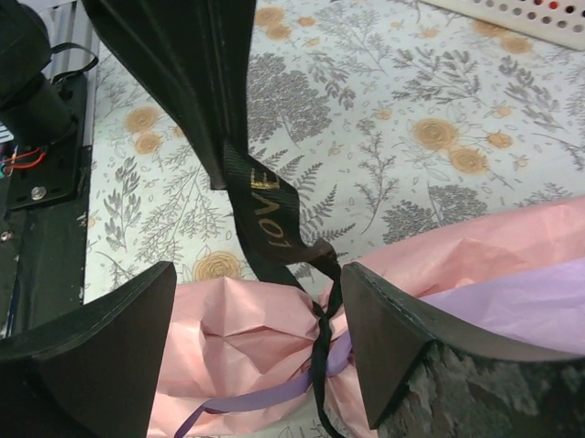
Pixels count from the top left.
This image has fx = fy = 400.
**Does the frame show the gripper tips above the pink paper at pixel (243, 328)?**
Yes.

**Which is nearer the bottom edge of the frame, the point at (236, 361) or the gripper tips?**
The point at (236, 361).

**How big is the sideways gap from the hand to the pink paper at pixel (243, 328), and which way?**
Left: 0.009 m.

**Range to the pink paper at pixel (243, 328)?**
0.231 m.

